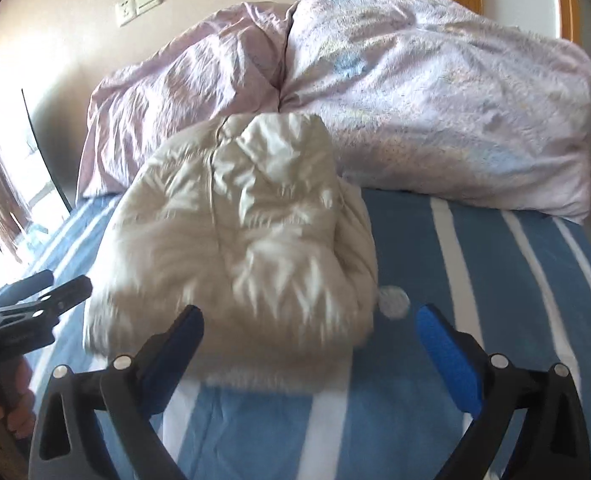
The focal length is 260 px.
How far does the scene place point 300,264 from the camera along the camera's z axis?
0.496 ft

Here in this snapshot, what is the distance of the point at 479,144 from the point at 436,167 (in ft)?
0.24

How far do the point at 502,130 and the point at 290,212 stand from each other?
316mm

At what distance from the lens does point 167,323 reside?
0.14 m

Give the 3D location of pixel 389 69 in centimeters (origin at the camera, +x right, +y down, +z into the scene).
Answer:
(12.7, -23.7, 28.7)

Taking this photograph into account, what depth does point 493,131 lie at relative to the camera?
0.25 meters

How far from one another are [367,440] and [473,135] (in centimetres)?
36.2

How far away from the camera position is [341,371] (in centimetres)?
20.5

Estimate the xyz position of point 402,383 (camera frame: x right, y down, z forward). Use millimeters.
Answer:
(91, 125, 186)

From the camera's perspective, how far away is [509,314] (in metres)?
0.20

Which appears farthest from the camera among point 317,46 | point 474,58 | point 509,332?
point 317,46

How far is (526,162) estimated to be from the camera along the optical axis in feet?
0.82

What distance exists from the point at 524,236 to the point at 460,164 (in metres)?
0.15

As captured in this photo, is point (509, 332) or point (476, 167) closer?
point (509, 332)

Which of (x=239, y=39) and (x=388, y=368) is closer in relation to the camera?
(x=388, y=368)

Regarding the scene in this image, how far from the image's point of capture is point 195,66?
36.2cm

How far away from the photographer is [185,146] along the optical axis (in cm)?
26.2

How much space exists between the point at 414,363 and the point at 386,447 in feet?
0.27

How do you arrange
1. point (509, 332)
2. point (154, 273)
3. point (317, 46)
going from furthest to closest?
1. point (317, 46)
2. point (509, 332)
3. point (154, 273)

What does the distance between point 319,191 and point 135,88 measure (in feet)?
1.70

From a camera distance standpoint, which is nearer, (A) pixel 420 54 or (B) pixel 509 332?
(B) pixel 509 332

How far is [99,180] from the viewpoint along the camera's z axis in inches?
18.75

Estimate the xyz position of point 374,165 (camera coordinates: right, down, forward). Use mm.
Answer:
(110, -105, 344)
